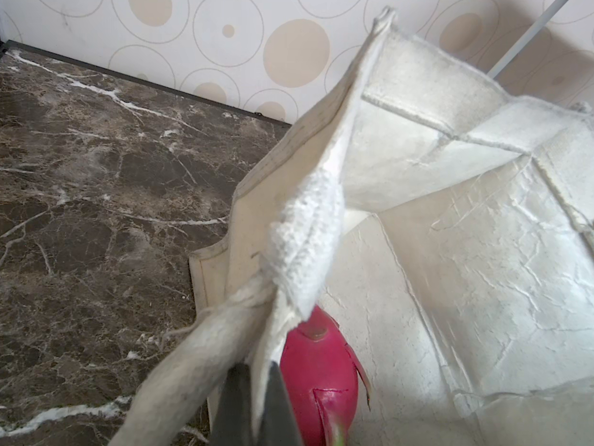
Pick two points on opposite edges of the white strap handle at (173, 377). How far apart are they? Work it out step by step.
Actual size ~ 1.4 cm
Endpoints: (157, 364), (202, 402)
Size in pixels = sqrt((202 - 157)**2 + (402 - 364)**2) = 59 px
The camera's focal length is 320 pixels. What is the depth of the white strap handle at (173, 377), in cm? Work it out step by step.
Depth = focal length * actual size / size in pixels = 320 * 1.4 / 59 = 7.6 cm
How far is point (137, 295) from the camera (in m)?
0.316
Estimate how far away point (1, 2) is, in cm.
43.5
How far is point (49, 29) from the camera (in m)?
0.464
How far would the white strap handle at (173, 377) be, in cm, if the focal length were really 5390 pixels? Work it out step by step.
Depth = focal length * actual size / size in pixels = 5390 * 1.4 / 59 = 127.9 cm
